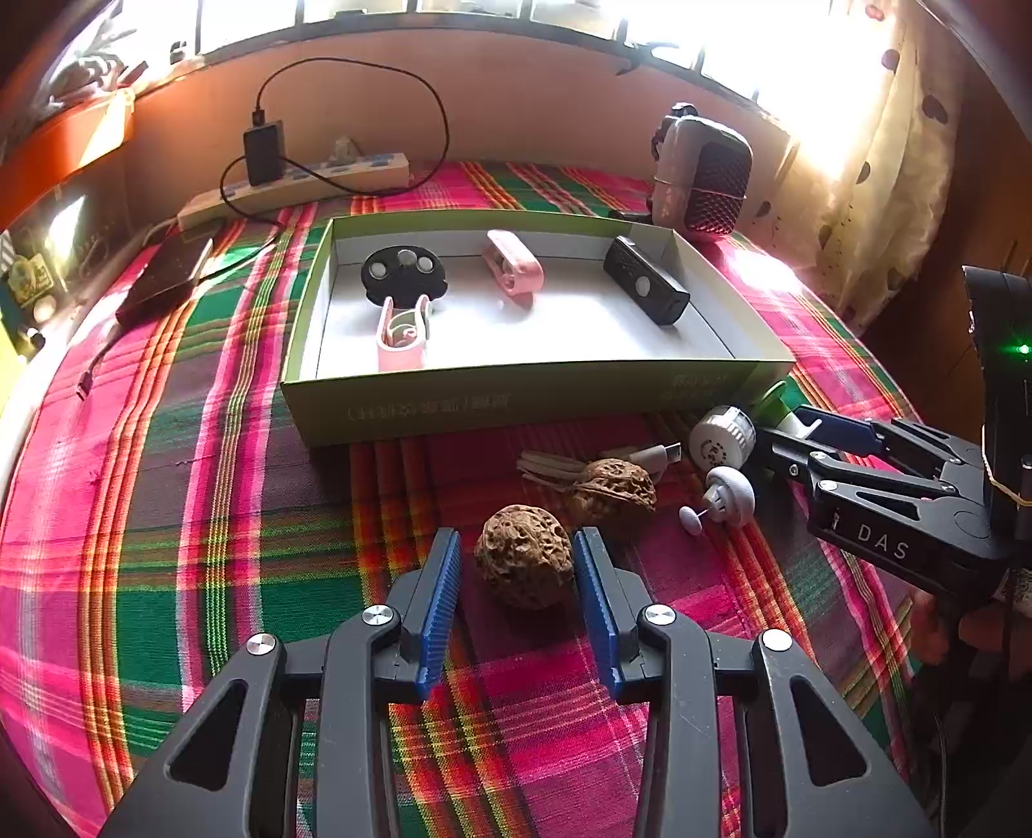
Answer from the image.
Towing the pink clip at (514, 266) and the rough brown walnut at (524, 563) away from the lens together, is the rough brown walnut the trailing one? -> Yes.
If pixel size alone were used to judge real size, would that method overestimate or underestimate the rough brown walnut relative to the pink clip? -> Overestimate.
